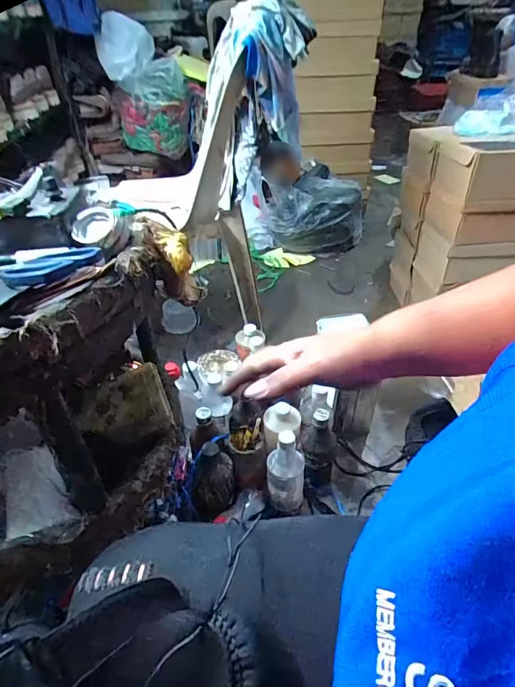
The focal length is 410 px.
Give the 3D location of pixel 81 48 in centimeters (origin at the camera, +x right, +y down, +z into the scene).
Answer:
(-61.3, -102.8, 142.7)

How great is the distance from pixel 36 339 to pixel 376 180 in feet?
7.447

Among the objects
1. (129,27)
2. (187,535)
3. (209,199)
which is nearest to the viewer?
(187,535)

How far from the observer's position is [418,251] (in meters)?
1.143

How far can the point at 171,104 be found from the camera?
1.506m

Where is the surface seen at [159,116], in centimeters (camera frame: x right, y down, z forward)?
(-36.4, -84.1, 152.1)

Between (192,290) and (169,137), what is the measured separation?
130.4 cm

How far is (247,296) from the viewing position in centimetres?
107.3

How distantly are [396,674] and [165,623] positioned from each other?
168mm

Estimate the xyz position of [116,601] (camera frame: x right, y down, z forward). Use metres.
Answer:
(-0.091, 0.165, 0.263)

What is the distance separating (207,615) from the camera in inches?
9.93

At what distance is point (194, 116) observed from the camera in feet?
5.169

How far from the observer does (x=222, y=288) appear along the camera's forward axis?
1408mm

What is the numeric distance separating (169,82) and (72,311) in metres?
1.431

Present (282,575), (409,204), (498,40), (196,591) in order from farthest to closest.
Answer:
(498,40)
(409,204)
(282,575)
(196,591)

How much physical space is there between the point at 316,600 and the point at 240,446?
49.6cm

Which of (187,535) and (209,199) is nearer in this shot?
(187,535)

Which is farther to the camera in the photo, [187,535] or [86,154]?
[86,154]

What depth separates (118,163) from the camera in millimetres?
1632

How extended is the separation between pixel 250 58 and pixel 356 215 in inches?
37.40

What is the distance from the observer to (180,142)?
1.604m

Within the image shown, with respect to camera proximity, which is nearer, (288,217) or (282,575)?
(282,575)

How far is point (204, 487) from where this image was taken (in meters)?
0.731
